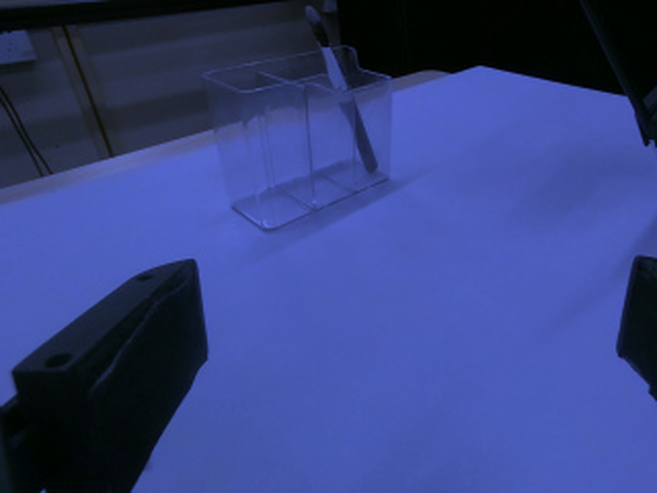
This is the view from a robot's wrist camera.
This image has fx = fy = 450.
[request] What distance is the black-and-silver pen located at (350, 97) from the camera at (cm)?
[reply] 31.4 centimetres.
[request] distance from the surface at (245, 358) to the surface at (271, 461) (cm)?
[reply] 5.8 centimetres.
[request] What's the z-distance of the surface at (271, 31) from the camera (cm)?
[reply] 161.1 centimetres.
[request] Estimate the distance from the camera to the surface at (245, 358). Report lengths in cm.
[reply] 22.9 centimetres.
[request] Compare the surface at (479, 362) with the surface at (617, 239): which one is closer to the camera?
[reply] The surface at (479, 362).
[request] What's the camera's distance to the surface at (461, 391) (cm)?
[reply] 20.2 centimetres.
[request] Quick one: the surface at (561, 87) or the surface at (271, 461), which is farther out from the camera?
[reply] The surface at (561, 87).
